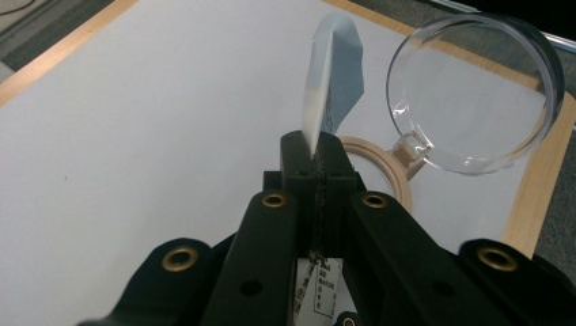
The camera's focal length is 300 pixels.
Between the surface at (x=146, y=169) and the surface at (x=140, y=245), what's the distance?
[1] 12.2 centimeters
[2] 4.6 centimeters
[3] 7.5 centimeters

[3] 7.5 centimeters

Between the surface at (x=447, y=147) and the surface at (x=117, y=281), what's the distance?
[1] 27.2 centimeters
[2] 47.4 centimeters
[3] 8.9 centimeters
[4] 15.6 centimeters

[1] 27.2 centimeters

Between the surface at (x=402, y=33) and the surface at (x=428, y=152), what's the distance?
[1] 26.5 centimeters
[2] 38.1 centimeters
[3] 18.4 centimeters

[1] 26.5 centimeters

